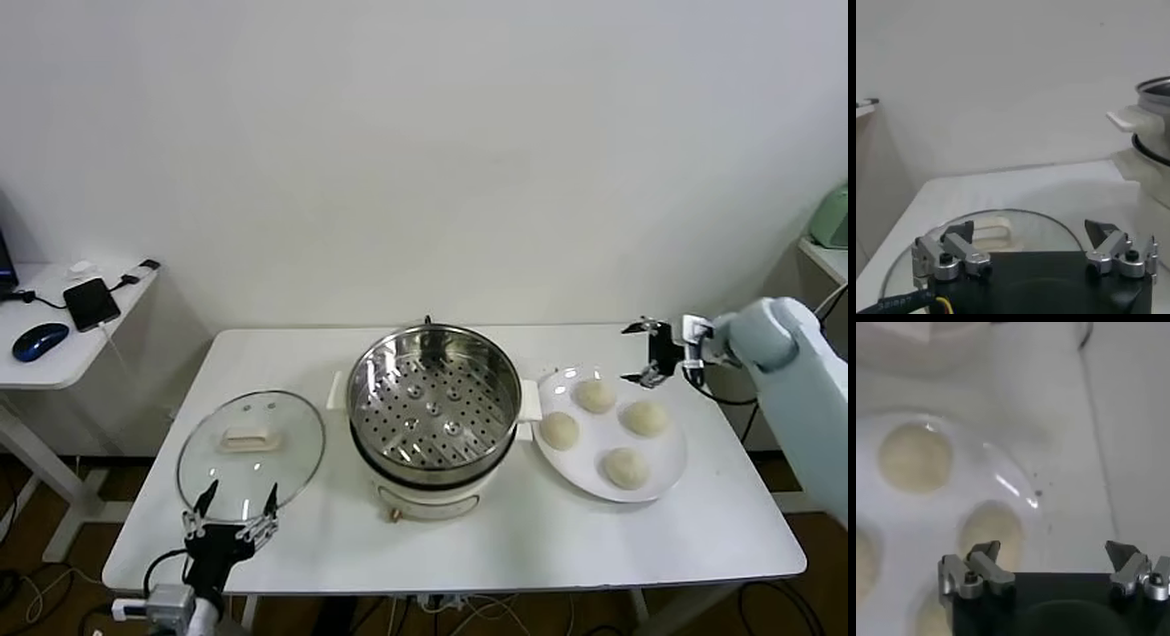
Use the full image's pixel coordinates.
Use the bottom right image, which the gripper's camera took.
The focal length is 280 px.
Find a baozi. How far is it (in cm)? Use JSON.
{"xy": [916, 457], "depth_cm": 32.3}
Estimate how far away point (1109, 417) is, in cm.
47.7
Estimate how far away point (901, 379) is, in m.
0.335
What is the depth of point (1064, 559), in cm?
39.5
